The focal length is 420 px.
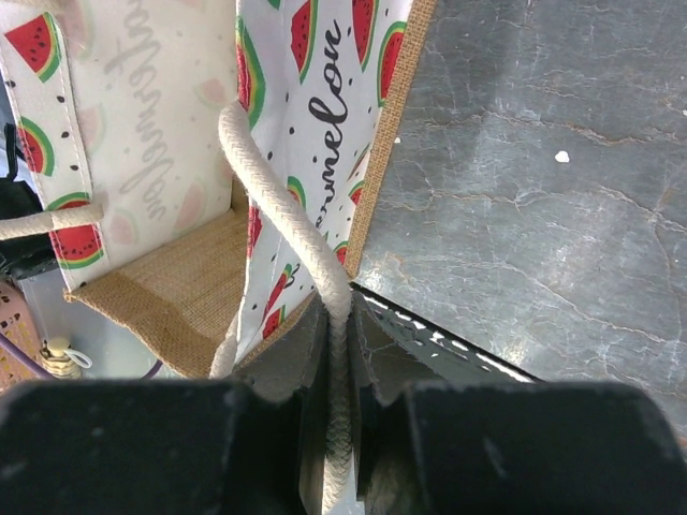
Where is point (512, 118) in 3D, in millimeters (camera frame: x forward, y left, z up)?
(232, -94, 78)

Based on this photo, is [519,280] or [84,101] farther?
[519,280]

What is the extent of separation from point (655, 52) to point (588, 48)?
0.03 metres

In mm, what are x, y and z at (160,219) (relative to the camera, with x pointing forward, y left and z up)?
(287, 126, 27)

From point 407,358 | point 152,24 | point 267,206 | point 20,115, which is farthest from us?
point 152,24

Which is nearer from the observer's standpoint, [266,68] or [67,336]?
[266,68]

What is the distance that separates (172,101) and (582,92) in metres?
0.23

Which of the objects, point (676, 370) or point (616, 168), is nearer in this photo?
point (616, 168)

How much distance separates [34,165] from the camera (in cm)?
21.3

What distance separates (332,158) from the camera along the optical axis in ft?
0.69

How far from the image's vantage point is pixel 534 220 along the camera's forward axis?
0.826 ft

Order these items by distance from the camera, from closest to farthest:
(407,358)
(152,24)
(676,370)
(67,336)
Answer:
(407,358)
(152,24)
(676,370)
(67,336)

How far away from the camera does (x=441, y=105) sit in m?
0.25

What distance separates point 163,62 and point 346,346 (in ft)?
0.71

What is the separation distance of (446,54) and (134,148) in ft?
0.63

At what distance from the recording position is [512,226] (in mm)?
260

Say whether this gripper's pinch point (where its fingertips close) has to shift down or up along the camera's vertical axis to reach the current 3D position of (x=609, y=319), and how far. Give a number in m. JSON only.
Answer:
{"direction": "down", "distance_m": 0.020}

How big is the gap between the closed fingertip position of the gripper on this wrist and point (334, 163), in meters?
0.09

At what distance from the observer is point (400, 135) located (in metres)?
0.27

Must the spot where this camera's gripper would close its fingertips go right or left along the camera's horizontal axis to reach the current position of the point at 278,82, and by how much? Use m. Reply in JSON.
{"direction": "left", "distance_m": 0.020}

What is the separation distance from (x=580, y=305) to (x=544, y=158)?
0.318ft

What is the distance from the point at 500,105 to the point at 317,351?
0.652 ft

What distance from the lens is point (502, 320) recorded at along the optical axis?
0.29 m

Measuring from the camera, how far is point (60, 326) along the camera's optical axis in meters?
0.70

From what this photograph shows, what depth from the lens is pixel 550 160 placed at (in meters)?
0.23

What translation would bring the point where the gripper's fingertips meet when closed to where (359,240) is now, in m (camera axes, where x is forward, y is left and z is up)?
(0.171, -0.014, 0.031)

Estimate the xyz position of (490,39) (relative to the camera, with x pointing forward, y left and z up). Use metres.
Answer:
(0.220, -0.078, 0.117)
